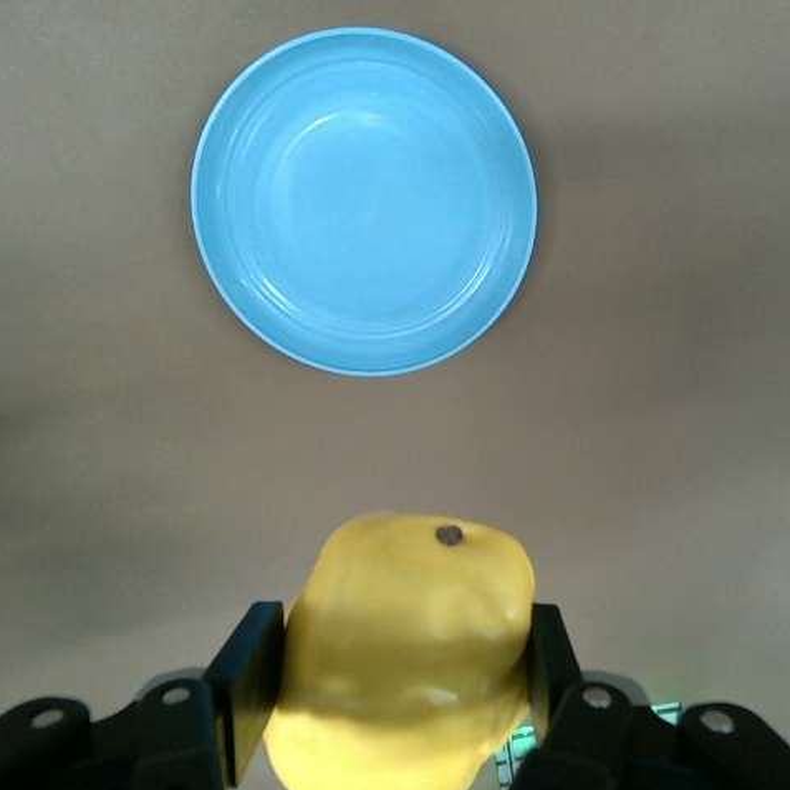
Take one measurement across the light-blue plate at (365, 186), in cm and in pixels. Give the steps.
Physical span ≈ 19.8 cm
Edges: (192, 202), (535, 202)
Apparent span = 535 - 192 = 343 px
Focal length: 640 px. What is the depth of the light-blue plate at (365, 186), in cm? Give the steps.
Depth = focal length * physical span / apparent span = 640 * 19.8 / 343 = 36.9 cm
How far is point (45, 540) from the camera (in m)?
0.475
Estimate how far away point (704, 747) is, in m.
0.099
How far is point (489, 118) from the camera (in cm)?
36.0
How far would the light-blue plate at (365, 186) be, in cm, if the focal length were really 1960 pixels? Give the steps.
Depth = focal length * physical span / apparent span = 1960 * 19.8 / 343 = 113.1 cm
